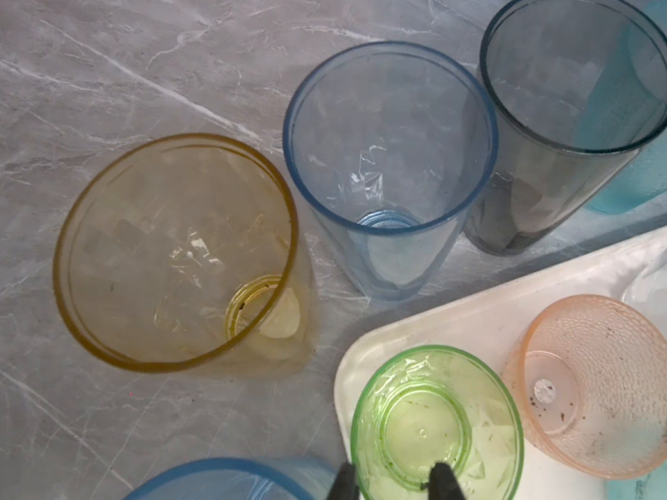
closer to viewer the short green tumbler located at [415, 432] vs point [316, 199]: Point [316, 199].
